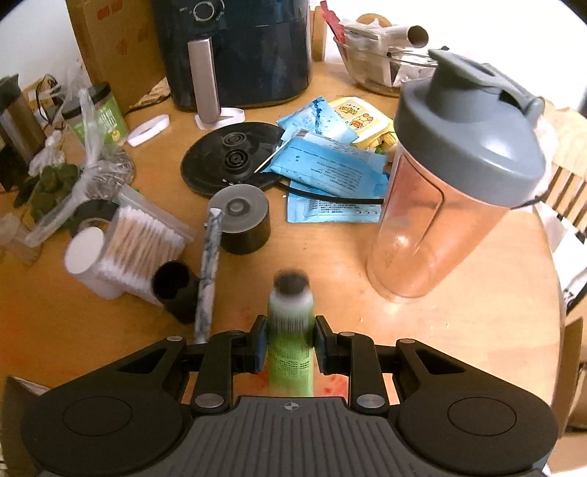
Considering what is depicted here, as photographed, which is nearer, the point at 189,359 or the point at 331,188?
the point at 189,359

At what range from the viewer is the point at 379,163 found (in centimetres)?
28.9

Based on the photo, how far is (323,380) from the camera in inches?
7.76

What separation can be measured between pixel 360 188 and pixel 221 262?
0.526 ft

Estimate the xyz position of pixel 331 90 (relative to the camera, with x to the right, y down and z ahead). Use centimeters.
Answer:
(5.2, -30.0, 42.2)

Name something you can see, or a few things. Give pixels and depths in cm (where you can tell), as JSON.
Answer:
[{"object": "cotton swab pack", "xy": [139, 246]}, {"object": "black round container", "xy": [244, 220], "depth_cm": 23.0}, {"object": "black cup", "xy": [174, 286]}, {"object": "marbled stick", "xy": [209, 272], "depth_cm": 19.7}, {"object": "black cap", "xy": [291, 283], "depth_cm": 12.1}]

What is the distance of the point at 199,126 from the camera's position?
362 mm

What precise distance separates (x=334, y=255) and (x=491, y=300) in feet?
0.563

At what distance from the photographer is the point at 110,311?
8.48 inches

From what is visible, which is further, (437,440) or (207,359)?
(207,359)

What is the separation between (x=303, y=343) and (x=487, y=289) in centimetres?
22.1

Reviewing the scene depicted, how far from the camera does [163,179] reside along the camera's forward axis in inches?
12.01

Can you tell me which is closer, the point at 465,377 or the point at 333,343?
the point at 465,377

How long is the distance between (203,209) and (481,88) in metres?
0.271

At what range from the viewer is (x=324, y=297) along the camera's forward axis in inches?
9.07

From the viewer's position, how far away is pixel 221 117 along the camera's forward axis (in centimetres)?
35.8

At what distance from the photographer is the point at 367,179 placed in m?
0.281

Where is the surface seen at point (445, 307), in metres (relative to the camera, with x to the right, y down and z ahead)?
(0.134, 0.047, 0.226)
